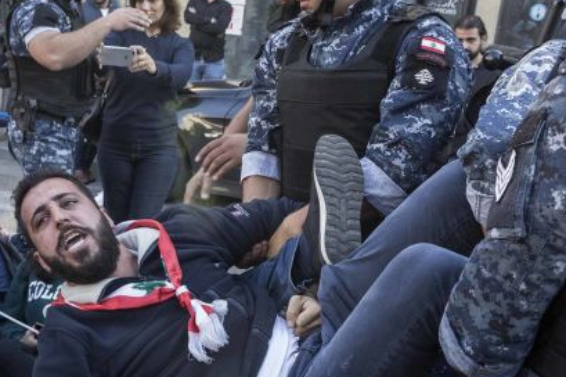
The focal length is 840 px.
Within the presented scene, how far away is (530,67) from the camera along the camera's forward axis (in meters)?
1.52

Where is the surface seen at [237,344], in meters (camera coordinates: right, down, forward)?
(-0.11, 0.38, 2.03)

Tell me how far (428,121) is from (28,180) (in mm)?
1155

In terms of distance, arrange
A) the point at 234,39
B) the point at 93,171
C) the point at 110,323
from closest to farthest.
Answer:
the point at 110,323
the point at 93,171
the point at 234,39

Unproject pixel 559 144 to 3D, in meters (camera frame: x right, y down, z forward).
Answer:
(0.40, -0.06, 1.27)

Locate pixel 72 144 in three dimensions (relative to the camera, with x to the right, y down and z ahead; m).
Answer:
(-1.12, -0.23, 4.42)

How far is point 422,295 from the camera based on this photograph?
1.59 m

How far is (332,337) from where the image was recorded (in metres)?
1.84

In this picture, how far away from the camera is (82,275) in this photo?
2.16 m

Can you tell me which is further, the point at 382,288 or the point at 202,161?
the point at 202,161

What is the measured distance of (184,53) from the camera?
201 inches

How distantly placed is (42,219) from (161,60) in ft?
9.30

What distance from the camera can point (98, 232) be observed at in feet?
7.40

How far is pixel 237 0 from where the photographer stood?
1313 cm

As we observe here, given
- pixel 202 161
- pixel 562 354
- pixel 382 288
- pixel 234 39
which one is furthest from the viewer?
pixel 234 39

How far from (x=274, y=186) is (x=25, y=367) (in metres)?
1.10

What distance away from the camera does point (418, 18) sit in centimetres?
255

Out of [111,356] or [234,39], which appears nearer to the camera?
[111,356]

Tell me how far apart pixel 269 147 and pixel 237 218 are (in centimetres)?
50

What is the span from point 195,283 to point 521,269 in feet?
3.48

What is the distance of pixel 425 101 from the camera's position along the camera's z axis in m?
2.43

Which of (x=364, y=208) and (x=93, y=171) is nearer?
(x=364, y=208)

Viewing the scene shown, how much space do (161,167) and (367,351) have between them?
10.1ft
